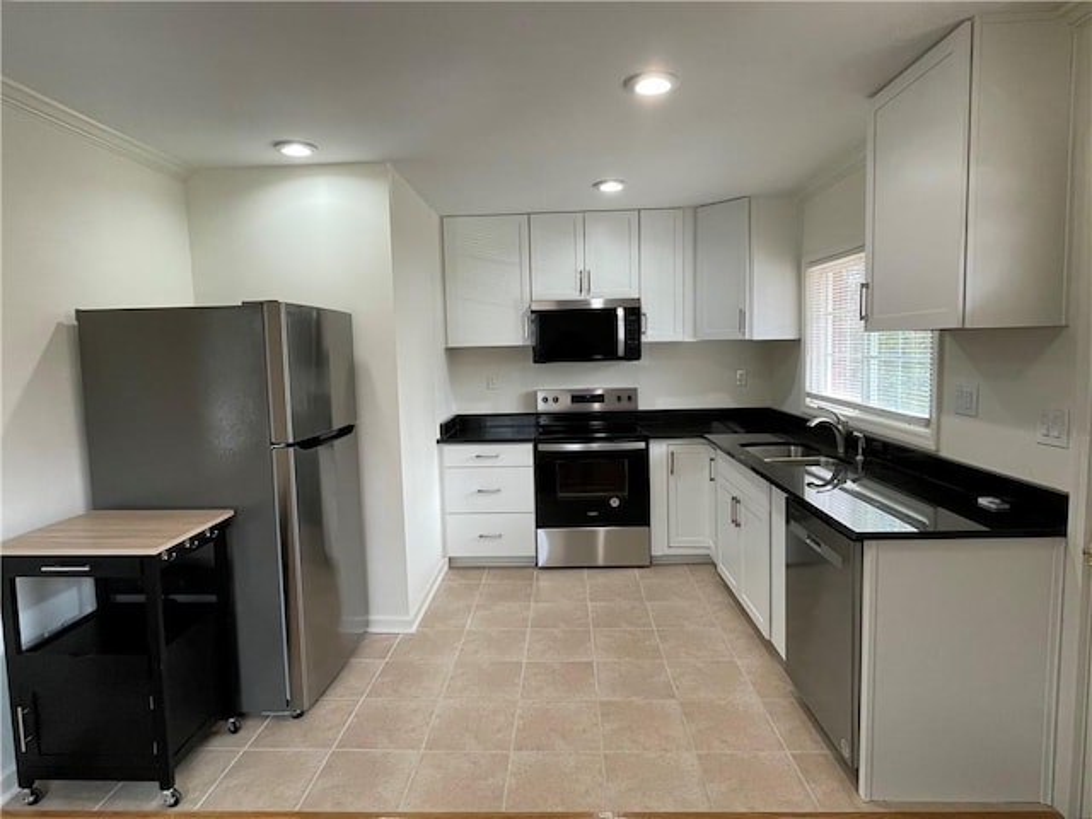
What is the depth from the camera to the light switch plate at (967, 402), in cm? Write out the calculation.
Opposite edges: (967, 383), (967, 417)
Physical size across the view ≈ 12.5 cm
Size in pixels = 417 − 383 = 34 px
Focal length ≈ 590 px
Depth = focal length × physical size ÷ size in pixels = 590 × 12.5 ÷ 34 = 216.9 cm
